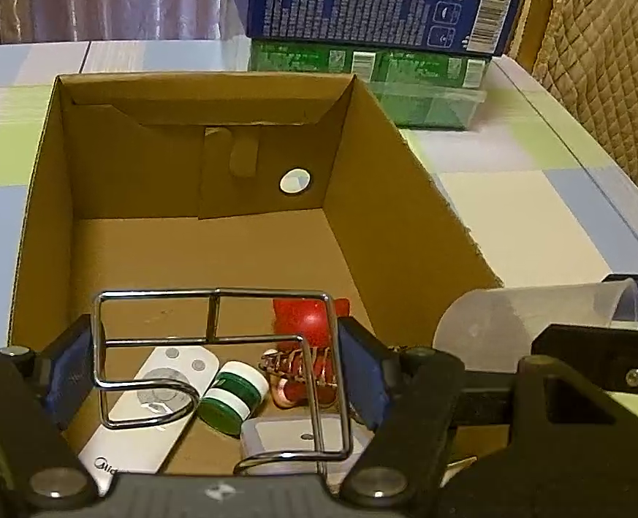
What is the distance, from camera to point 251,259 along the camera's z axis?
1.344ft

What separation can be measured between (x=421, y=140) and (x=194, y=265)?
30.1 centimetres

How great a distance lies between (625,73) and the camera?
2.728 feet

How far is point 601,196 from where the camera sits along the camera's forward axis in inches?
22.68

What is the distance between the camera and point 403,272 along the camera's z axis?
34.0 cm

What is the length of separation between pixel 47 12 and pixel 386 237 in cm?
132.8

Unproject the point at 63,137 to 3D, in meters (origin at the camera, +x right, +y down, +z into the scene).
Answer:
(-0.173, -0.081, 0.335)

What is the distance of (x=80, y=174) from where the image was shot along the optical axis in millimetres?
366

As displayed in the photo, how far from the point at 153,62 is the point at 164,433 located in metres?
0.46

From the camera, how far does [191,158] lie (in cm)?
38.4

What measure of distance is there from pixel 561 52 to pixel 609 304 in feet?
2.42

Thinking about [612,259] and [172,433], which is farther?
[612,259]

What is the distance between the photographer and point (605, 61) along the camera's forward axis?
0.80 metres

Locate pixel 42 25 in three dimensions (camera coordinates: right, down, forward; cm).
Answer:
(-74.2, -63.3, 124.8)

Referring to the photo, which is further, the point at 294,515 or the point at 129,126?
the point at 129,126

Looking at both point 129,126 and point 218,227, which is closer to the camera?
point 129,126

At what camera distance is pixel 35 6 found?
1200 millimetres

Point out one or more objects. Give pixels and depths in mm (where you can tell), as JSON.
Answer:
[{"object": "padded chair", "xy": [606, 52], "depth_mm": 786}, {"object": "white remote", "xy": [138, 432], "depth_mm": 281}, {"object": "bent wire rack", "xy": [218, 337]}, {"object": "open cardboard box", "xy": [43, 183]}, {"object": "small green-capped jar", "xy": [233, 391], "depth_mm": 301}]
